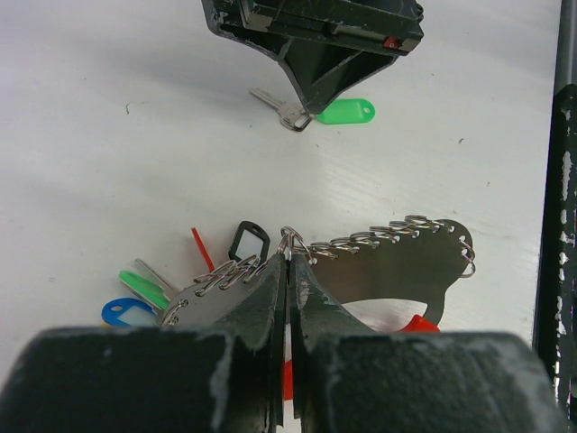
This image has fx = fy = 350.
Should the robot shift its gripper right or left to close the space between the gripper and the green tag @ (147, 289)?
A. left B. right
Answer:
A. left
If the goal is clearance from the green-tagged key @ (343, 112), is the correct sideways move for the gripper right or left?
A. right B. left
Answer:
B. left
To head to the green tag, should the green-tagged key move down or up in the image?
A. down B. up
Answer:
A. down
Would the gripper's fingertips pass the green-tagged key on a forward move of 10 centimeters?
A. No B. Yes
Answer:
A. No
